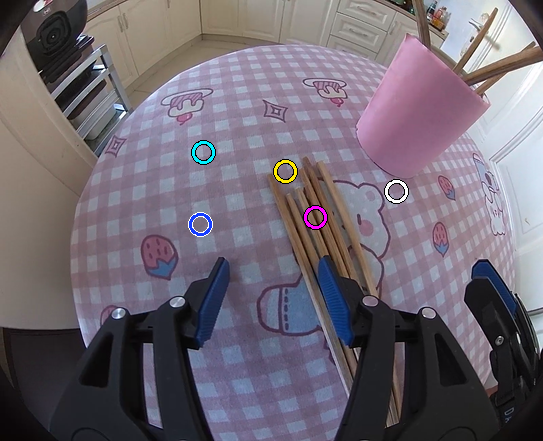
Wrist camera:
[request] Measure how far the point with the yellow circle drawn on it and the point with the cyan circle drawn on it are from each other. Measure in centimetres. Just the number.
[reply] 6.5
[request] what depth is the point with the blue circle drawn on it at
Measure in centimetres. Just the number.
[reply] 13.0
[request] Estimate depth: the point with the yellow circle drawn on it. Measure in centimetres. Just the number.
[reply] 15.2
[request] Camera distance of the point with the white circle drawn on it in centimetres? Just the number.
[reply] 15.7
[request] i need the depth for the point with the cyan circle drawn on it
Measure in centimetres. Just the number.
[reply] 15.1
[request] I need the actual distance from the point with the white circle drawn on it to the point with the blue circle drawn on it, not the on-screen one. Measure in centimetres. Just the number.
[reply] 15.7
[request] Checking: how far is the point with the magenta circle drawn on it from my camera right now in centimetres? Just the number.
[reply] 14.0
